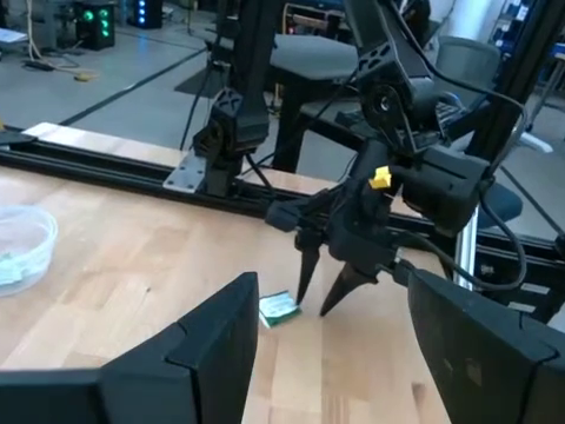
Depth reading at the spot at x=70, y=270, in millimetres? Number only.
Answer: 435
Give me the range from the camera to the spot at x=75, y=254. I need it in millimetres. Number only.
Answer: 457
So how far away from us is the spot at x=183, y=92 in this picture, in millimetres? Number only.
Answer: 3606
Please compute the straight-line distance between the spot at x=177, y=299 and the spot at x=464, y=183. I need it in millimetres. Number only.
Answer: 317
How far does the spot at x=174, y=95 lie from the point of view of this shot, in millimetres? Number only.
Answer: 3505
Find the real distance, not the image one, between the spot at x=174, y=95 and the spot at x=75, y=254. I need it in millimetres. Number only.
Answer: 3324
